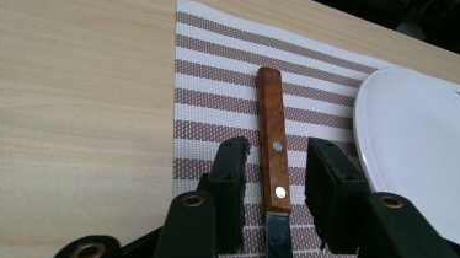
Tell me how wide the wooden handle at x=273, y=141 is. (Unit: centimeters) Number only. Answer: 1.4
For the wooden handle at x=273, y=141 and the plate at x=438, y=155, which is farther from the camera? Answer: plate
